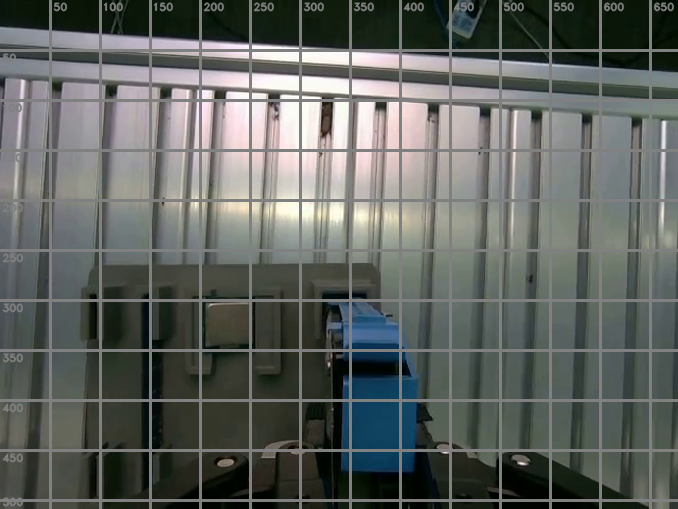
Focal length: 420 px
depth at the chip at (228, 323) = 290 mm
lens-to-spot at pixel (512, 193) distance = 319 mm
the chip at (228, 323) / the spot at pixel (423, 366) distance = 146 mm
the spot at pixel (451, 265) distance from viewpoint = 315 mm
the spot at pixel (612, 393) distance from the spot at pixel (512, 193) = 171 mm
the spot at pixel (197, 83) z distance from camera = 310 mm
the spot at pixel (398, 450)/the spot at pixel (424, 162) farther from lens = the spot at pixel (424, 162)
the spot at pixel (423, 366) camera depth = 314 mm
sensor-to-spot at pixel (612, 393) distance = 317 mm
